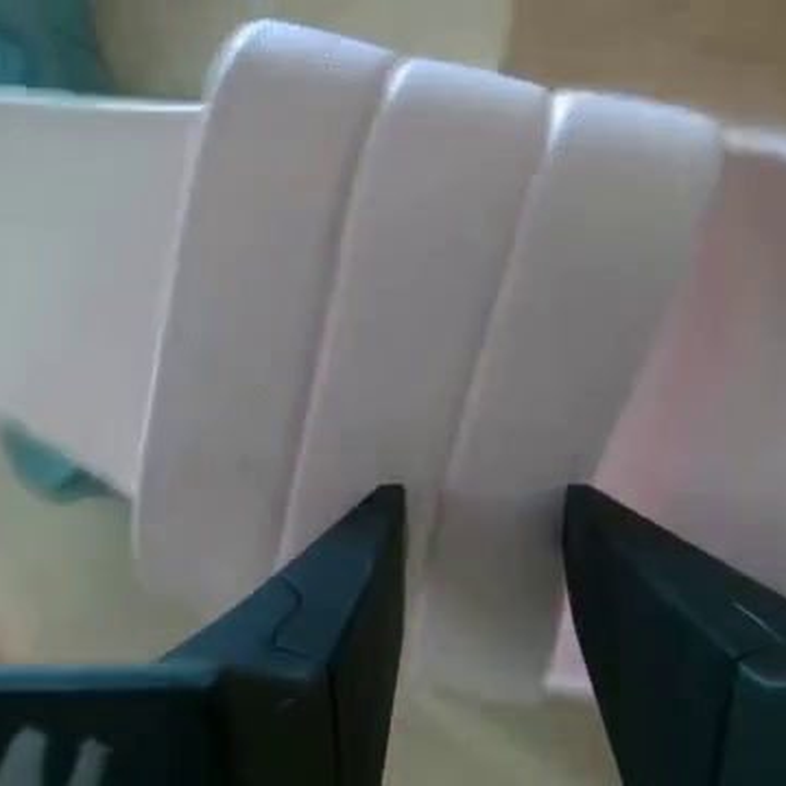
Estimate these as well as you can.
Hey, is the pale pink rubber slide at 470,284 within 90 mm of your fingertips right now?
Yes.
